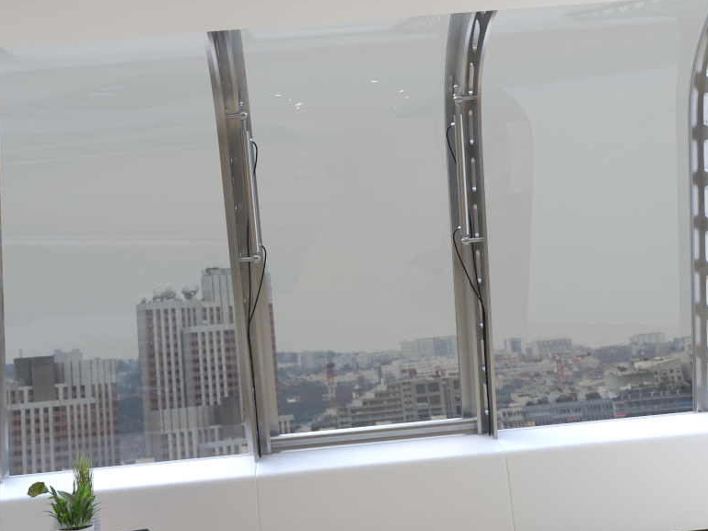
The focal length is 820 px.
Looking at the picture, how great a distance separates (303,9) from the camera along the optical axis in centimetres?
392

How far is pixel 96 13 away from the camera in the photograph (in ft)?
12.3

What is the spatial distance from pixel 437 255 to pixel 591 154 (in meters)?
1.20

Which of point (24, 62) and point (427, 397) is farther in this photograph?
point (427, 397)

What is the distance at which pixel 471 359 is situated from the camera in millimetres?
5348

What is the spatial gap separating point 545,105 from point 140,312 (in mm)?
2957

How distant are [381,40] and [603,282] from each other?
2.18 meters

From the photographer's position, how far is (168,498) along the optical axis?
4894mm

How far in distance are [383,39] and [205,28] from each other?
1320 mm

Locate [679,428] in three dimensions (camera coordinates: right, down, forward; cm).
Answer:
(207, 104, 524)

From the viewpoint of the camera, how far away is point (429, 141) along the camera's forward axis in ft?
17.4

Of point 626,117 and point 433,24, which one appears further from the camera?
point 626,117

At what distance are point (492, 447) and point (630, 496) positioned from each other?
2.89ft

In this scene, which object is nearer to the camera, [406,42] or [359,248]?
[406,42]

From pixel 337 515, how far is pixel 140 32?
298 cm

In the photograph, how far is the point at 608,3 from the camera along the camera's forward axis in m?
4.90

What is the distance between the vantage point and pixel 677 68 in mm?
5320

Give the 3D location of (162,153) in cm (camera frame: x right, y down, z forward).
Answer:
(-122, -72, 519)

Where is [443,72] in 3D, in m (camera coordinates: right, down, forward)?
(0.56, -1.21, 5.16)

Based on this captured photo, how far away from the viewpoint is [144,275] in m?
5.27

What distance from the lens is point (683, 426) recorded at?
5.27 meters
